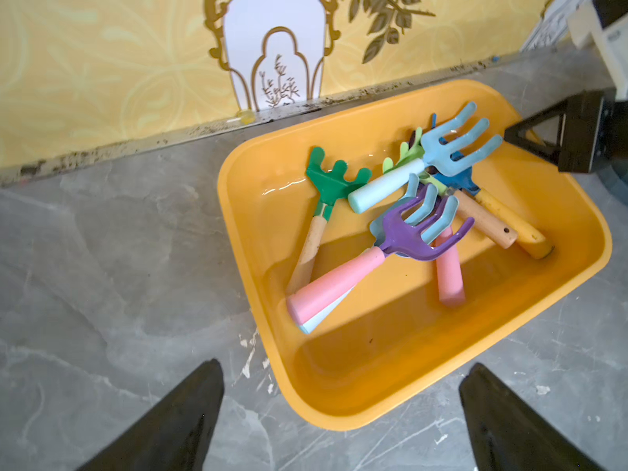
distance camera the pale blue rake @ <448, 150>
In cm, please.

31.2 cm

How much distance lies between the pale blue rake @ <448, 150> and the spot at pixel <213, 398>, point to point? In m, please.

0.331 m

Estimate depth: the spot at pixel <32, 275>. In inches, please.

11.1 in

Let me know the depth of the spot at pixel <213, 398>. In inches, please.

4.3 in

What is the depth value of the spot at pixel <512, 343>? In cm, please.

26.9 cm

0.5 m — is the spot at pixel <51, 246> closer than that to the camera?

yes

